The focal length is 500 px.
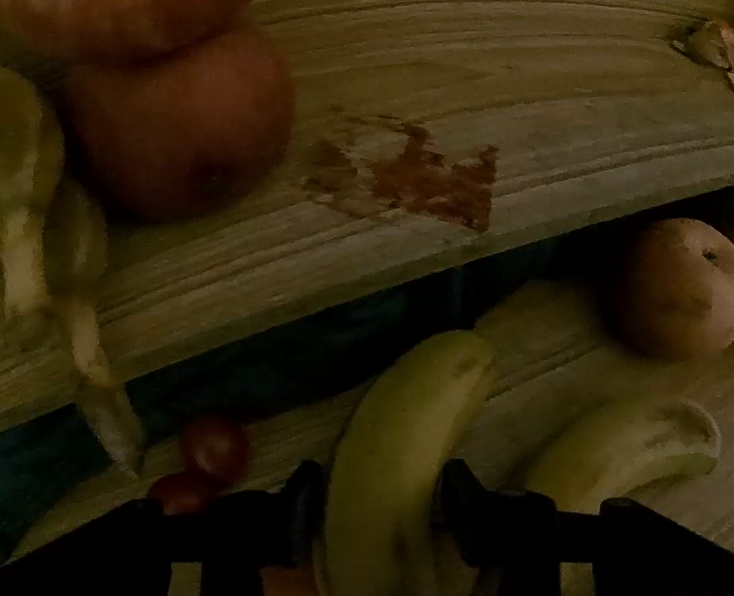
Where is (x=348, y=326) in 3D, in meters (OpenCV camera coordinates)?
(-0.006, 0.010, 0.167)

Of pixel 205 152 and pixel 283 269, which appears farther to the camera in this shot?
pixel 283 269

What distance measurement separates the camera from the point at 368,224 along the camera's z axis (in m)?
0.147

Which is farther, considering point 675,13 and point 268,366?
point 675,13

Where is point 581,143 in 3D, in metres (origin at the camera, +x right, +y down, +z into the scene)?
(0.082, -0.061, 0.174)

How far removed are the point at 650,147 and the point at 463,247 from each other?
10.7cm

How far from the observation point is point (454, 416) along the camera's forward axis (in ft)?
0.474

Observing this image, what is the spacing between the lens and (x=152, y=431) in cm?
15.9

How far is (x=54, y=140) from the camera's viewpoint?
103 millimetres

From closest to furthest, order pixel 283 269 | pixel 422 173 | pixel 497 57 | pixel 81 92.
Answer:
pixel 81 92, pixel 283 269, pixel 422 173, pixel 497 57

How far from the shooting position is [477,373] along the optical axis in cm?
15.6

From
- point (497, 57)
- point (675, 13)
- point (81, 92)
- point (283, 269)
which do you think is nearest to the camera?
point (81, 92)

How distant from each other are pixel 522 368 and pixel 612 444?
55 millimetres

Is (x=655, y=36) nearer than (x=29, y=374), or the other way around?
(x=29, y=374)

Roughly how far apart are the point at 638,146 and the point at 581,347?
91mm

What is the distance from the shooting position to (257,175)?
0.462 feet

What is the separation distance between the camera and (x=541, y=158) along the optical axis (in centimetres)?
16.7

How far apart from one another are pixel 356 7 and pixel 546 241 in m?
0.117

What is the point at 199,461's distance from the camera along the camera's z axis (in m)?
0.155

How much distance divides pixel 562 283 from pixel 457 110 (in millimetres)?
96

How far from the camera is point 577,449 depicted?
14.9 centimetres

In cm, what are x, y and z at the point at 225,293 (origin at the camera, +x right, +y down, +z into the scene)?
(-3.9, -0.2, 13.3)

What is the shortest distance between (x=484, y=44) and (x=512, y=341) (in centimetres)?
13.4
